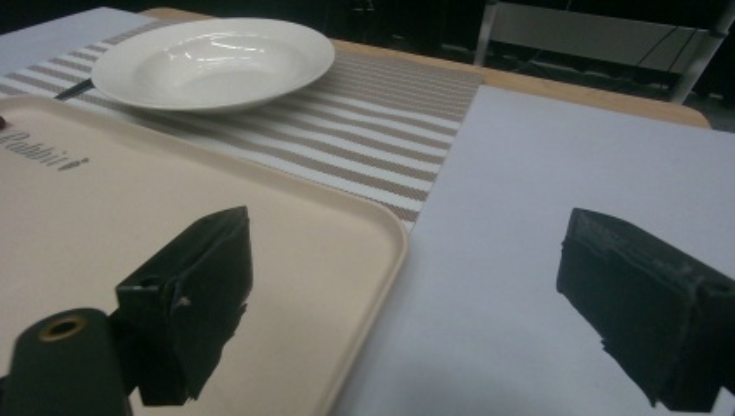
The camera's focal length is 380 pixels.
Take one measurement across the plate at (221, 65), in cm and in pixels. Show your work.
Physical size: about 20.5 cm
Edge pixels: (94, 65), (330, 65)
Size in pixels = 330 - 94 = 236 px
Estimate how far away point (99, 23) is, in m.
0.51
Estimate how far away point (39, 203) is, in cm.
24.4
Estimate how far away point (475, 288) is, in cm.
20.7
